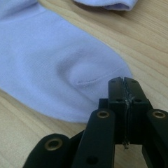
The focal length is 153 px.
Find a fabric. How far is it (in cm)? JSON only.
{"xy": [29, 59], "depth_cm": 12.4}
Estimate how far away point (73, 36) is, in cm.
13.4
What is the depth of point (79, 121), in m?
0.10
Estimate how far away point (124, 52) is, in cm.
13.4
